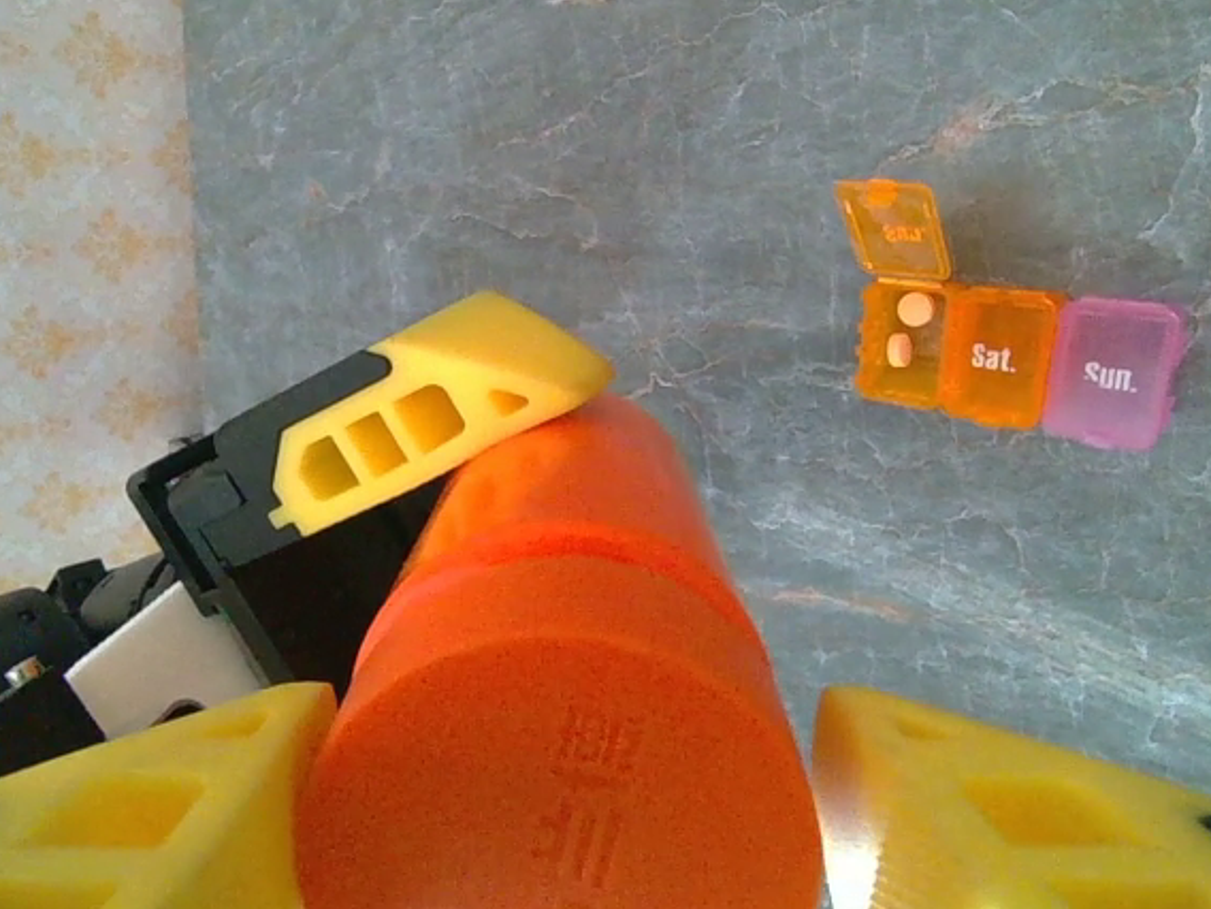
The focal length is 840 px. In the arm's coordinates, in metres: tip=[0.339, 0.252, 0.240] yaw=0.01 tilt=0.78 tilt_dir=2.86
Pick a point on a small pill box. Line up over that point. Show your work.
Small pill box: at (1011, 344)
Where the gripper would land: (585, 724)
Error right in the picture ≈ -0.017 m (as if seen from straight overhead; perspective puts the point's pixel right of the landing spot)
Error up in the picture ≈ 0.017 m
Picture right, in the arm's axes = (cos(yaw), sin(yaw)) = (cos(0.01), sin(0.01)) = (1.000, 0.010)
Picture up, in the arm's axes = (-sin(yaw), cos(yaw)) = (-0.010, 1.000)
Move = error right × picture right + error up × picture up = -0.017 × (1.000, 0.010) + 0.017 × (-0.010, 1.000) = (-0.017, 0.017) m
Goal = tip + move = (0.339, 0.252) + (-0.017, 0.017) = (0.322, 0.269) m
Length of the move = √((-0.017)² + 0.017²) = 0.024 m
Lined up already (within 0.02 m)? 0.024 ≥ 0.02, so no
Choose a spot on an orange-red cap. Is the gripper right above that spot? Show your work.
Orange-red cap: at (563, 794)
Where the gripper would land: (585, 724)
Error right in the picture ≈ 0.013 m (as if seen from straight overhead; perspective puts the point's pixel left of the landing spot)
Error up in the picture ≈ 0.007 m (as if seen from straight overhead; perspective puts the point's pixel below the landing spot)
Picture right, in the arm's axes = (cos(yaw), sin(yaw)) = (cos(0.01), sin(0.01)) = (1.000, 0.010)
Picture up, in the arm's axes = (-sin(yaw), cos(yaw)) = (-0.010, 1.000)
Move = error right × picture right + error up × picture up = 0.013 × (1.000, 0.010) + 0.007 × (-0.010, 1.000) = (0.013, 0.007) m
Goal = tip + move = (0.339, 0.252) + (0.013, 0.007) = (0.352, 0.259) m
Length of the move = √(0.013² + 0.007²) = 0.015 m
Lined up (within 0.02 m)? 0.015 < 0.02, so yes
